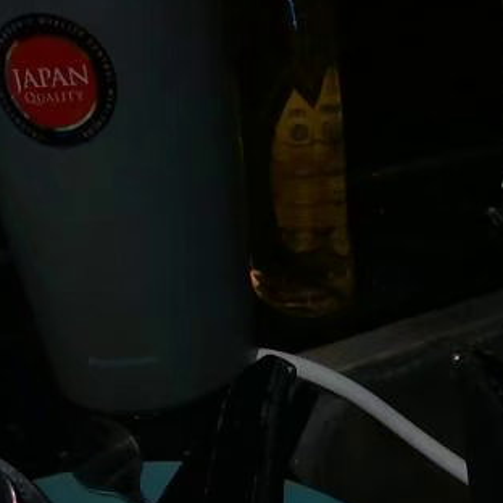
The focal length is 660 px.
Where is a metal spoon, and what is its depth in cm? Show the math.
Pixel: (112, 473)
Edge pixels: (105, 493), (136, 440)
Size in the image = sqrt((136 - 105)^2 + (493 - 440)^2) = 61 px
Actual size ≈ 2.2 cm
Depth = focal length * actual size / size in the image = 660 * 2.2 / 61 = 23.8 cm
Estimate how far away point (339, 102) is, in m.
0.374
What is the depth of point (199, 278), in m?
0.310
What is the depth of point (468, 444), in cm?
9.9
